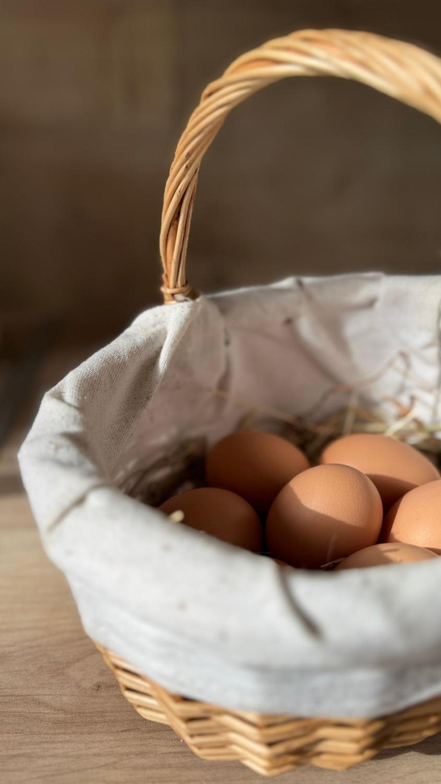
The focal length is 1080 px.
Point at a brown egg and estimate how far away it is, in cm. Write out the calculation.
Position in the image: (383, 462)
Edge pixels: (328, 445), (438, 478)
Size in the image = √((438 - 328)² + (478 - 445)²) = 115 px
Physical size ≈ 5.3 cm
Depth = focal length · physical size / size in the image = 1080 · 5.3 / 115 = 49.8 cm
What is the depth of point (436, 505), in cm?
44.0
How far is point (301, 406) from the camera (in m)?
0.578
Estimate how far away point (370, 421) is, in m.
0.581
